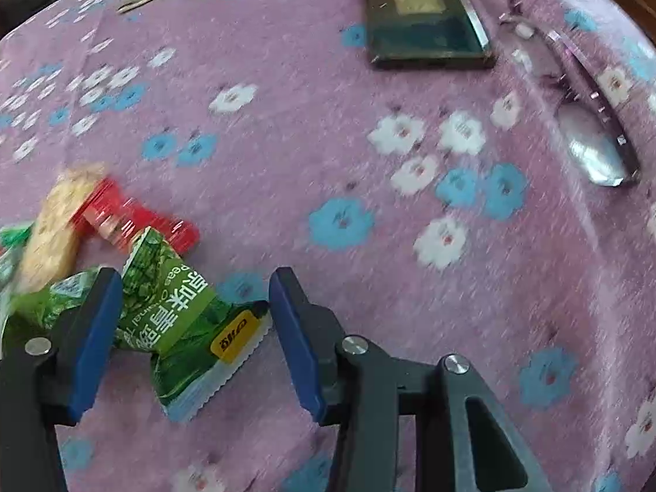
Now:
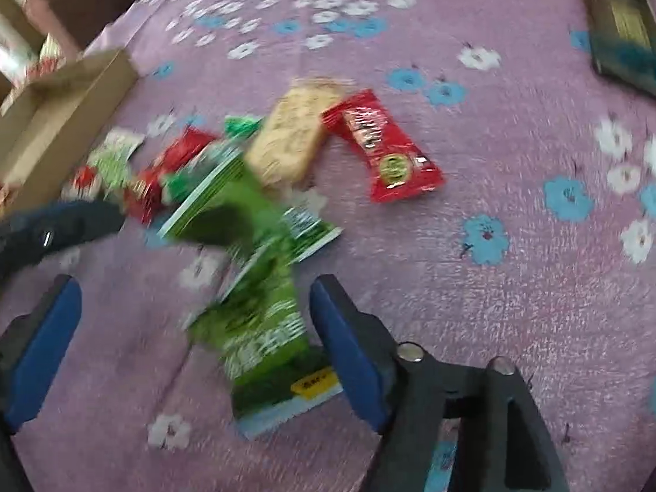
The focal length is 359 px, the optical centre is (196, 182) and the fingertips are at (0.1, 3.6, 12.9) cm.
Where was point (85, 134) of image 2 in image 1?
out of view
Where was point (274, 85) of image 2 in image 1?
[46, 183]
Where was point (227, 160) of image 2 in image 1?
[7, 273]
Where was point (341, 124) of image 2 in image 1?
[92, 216]
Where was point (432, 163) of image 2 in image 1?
[184, 231]
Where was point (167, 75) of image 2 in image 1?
out of view
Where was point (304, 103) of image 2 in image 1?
[63, 200]
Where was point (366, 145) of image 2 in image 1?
[114, 233]
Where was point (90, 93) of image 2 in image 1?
out of view
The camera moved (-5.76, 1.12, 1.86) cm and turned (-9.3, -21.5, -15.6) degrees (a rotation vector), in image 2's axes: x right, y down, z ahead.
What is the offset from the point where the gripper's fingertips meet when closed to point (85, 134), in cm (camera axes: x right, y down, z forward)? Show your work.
Match in image 1: out of view, so can't triangulate
Estimated depth ~ 31.6 cm
Right of the camera ~ -10.2 cm
Down from the camera ~ -4.4 cm
Offset = (right, down, depth) - fingertips = (-10.2, -4.4, 31.6) - (0.1, 3.6, 12.9) = (-10.3, -8.0, 18.7) cm
Between the fingers? no
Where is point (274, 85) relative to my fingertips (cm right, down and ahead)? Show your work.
Match in image 1: (46, 183)
Lens distortion: too large to triangulate
Estimated depth ~ 23.7 cm
Right of the camera ~ 5.4 cm
Down from the camera ~ -6.7 cm
Offset = (right, down, depth) - fingertips = (5.4, -6.7, 23.7) - (0.1, 3.6, 12.9) = (5.3, -10.3, 10.8) cm
Between the fingers? no
